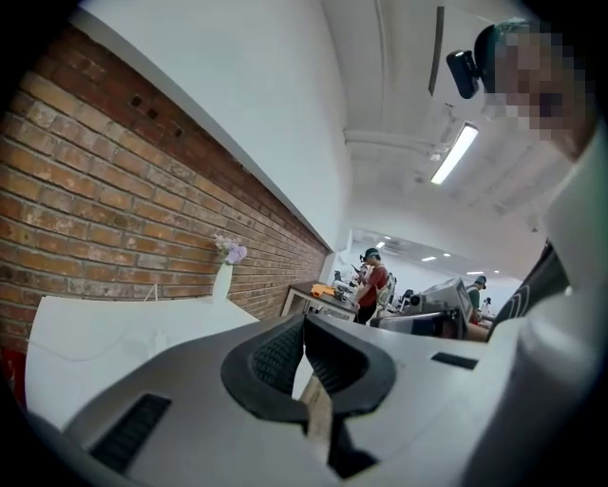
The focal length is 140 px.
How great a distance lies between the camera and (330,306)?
1.440m

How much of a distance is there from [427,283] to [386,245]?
2.233 meters

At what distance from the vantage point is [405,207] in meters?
2.808

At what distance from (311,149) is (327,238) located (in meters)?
1.374

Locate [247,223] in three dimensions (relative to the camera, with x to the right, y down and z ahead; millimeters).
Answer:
(-332, -122, 811)

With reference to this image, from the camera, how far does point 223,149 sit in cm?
53.1

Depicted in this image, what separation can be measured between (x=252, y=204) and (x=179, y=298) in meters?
0.622

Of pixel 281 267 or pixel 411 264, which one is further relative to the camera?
pixel 411 264

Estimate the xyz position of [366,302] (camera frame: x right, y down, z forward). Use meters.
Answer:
(0.811, 0.770, 1.699)

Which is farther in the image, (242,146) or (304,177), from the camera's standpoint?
(304,177)

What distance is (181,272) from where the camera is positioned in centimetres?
50.1

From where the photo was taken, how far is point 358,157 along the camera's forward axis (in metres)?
2.394

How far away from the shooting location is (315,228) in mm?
1543

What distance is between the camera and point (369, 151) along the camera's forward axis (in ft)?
7.086

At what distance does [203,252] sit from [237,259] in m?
0.168

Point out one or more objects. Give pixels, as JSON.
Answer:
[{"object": "tabletop", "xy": [113, 329]}]

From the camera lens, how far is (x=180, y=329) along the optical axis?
0.350 meters

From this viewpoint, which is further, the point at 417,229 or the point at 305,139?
the point at 417,229
